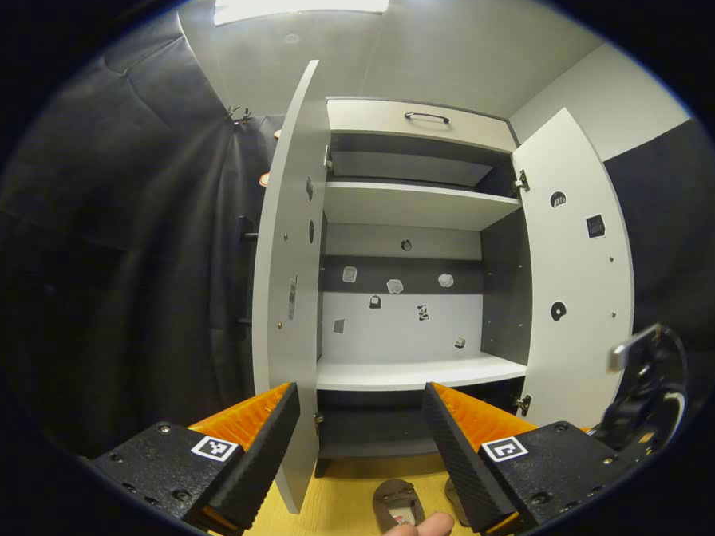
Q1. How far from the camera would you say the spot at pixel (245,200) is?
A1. Roughly 845 millimetres.

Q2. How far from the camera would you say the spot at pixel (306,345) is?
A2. Roughly 345 millimetres.

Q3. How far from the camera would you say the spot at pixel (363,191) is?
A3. Roughly 547 millimetres.

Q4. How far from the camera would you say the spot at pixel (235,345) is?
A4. Roughly 771 millimetres.

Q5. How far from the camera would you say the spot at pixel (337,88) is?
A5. Roughly 1471 millimetres.

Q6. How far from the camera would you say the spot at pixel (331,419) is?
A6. Roughly 553 millimetres.

